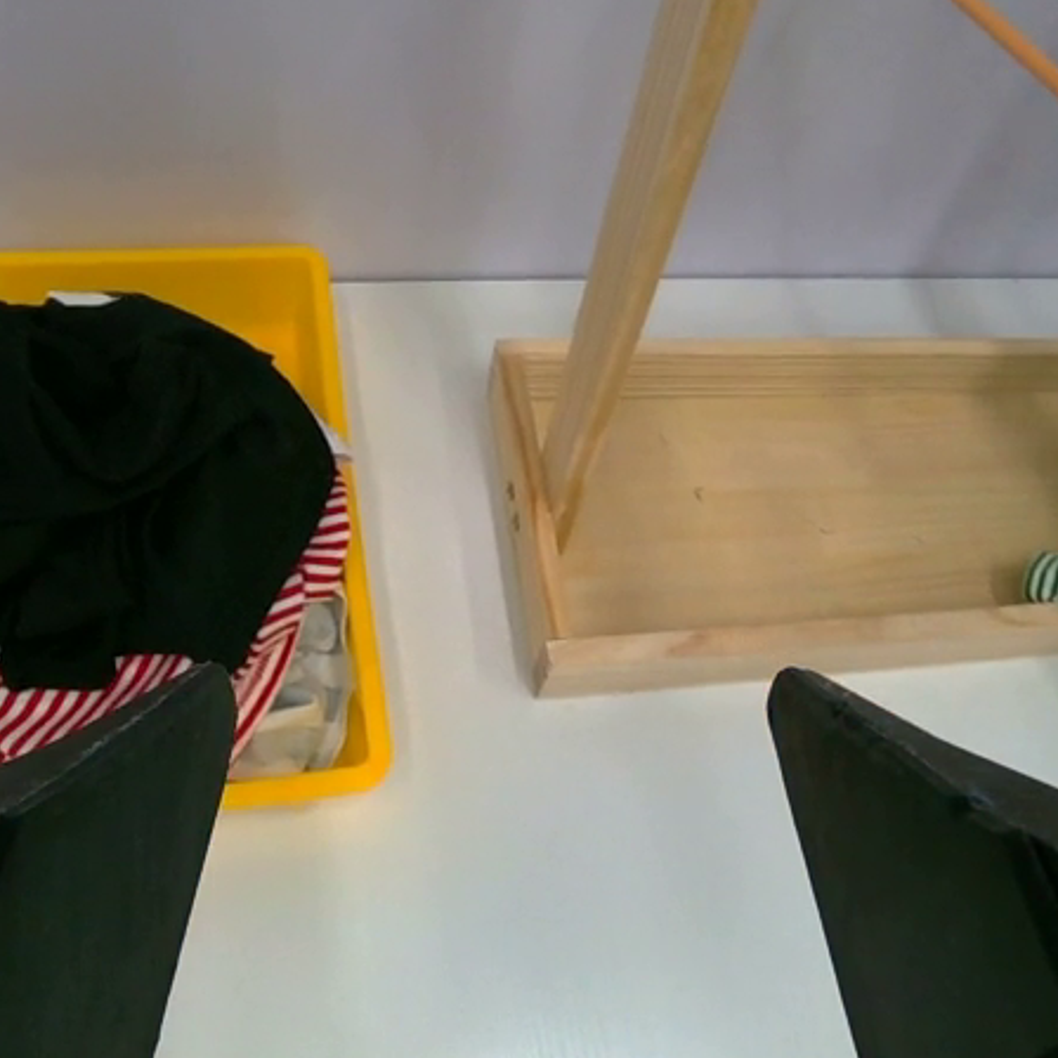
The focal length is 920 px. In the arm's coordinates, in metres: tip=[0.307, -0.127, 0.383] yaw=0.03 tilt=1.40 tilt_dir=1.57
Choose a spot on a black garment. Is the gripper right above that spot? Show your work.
Black garment: at (100, 478)
Where the gripper would land: (397, 970)
Offset right in the picture ~ -0.142 m
Offset up in the picture ~ 0.163 m
Picture right, in the arm's axes = (cos(yaw), sin(yaw)) = (cos(0.03), sin(0.03)) = (1.000, 0.030)
Picture up, in the arm's axes = (-sin(yaw), cos(yaw)) = (-0.030, 1.000)
Move = offset right * picture right + offset up * picture up = -0.142 * (1.000, 0.030) + 0.163 * (-0.030, 1.000) = (-0.147, 0.159) m
New position = tip + move = (0.307, -0.127) + (-0.147, 0.159) = (0.160, 0.032) m
Length of the move = sqrt((-0.147)**2 + 0.159**2) = 0.217 m
Lined up (within 0.02 m)? 0.217 >= 0.02, so no
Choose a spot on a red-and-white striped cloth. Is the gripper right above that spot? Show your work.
Red-and-white striped cloth: at (5, 723)
Where the gripper would land: (397, 970)
Offset right in the picture ~ -0.187 m
Offset up in the picture ~ 0.088 m
Picture right, in the arm's axes = (cos(yaw), sin(yaw)) = (cos(0.03), sin(0.03)) = (1.000, 0.030)
Picture up, in the arm's axes = (-sin(yaw), cos(yaw)) = (-0.030, 1.000)
Move = offset right * picture right + offset up * picture up = -0.187 * (1.000, 0.030) + 0.088 * (-0.030, 1.000) = (-0.190, 0.082) m
New position = tip + move = (0.307, -0.127) + (-0.190, 0.082) = (0.117, -0.045) m
Length of the move = sqrt((-0.190)**2 + 0.082**2) = 0.207 m
Lined up (within 0.02 m)? 0.207 >= 0.02, so no
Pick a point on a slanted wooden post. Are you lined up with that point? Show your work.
Slanted wooden post: at (667, 116)
Where the gripper would land: (397, 970)
Offset right in the picture ~ 0.067 m
Offset up in the picture ~ 0.264 m
Picture right, in the arm's axes = (cos(yaw), sin(yaw)) = (cos(0.03), sin(0.03)) = (1.000, 0.030)
Picture up, in the arm's axes = (-sin(yaw), cos(yaw)) = (-0.030, 1.000)
Move = offset right * picture right + offset up * picture up = 0.067 * (1.000, 0.030) + 0.264 * (-0.030, 1.000) = (0.059, 0.266) m
New position = tip + move = (0.307, -0.127) + (0.059, 0.266) = (0.366, 0.139) m
Length of the move = sqrt(0.059**2 + 0.266**2) = 0.272 m
Lined up (within 0.02 m)? 0.272 >= 0.02, so no
